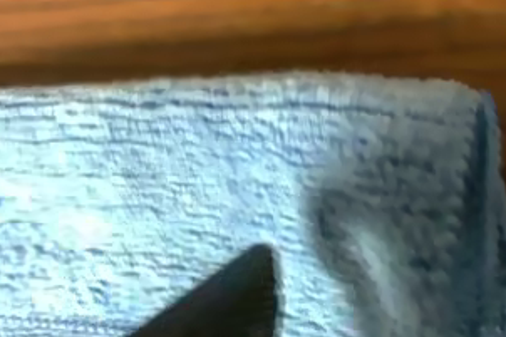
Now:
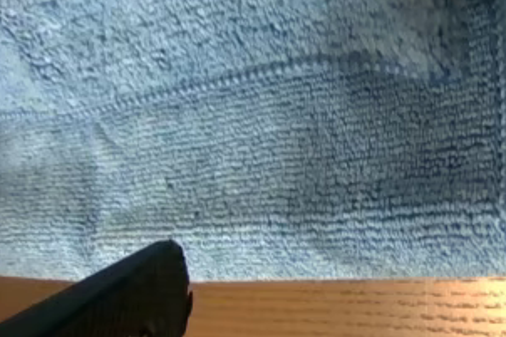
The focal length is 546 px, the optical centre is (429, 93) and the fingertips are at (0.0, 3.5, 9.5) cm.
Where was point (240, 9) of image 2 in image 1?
[205, 271]
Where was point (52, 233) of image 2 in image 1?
out of view
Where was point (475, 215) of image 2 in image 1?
out of view
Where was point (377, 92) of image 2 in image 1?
out of view
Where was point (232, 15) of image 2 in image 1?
[193, 275]
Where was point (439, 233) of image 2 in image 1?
out of view
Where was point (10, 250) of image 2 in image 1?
out of view
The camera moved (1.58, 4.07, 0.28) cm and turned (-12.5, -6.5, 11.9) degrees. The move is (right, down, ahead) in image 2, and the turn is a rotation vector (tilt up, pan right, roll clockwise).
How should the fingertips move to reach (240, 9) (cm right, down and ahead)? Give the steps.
Same point in image 1: (205, 271)
Lens distortion: small
With the camera's turn undone = (205, 271) rotated by (12.5, 6.5, -11.9) degrees = (309, 175)
Parallax in y = 175 - 9 = 166 px
Pixels from centre = 175 - 93 = 82 px
Depth = (focal length × move down - pixels from centre × move ahead) / parallax = (546 × 4.07 - 82 × 0.28) / 166 = (2222.22 - 22.96) / 166 = 2199.26 / 166 = 13.2 cm
Right of the camera = (x - centre x) × depth / focal length = (240 - 429) × 13.2 / 546 = -4.6 cm
Down from the camera = (y - centre y) × depth / focal length = (9 - 93) × 13.2 / 546 = -2.0 cm
Offset = (right, down, depth) - fingertips = (-4.6, -2.0, 13.2) - (0.0, 3.5, 9.5) = (-4.6, -5.5, 3.7) cm
Between the fingers? no
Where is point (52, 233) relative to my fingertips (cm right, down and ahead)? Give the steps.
Same point in image 1: out of view, so can't triangulate
Depth ≈ 17.6 cm
Right of the camera ≈ -12.3 cm
Down from the camera ≈ 4.6 cm
Offset = (right, down, depth) - fingertips = (-12.3, 4.6, 17.6) - (0.0, 3.5, 9.5) = (-12.3, 1.1, 8.1) cm
Between the fingers? no
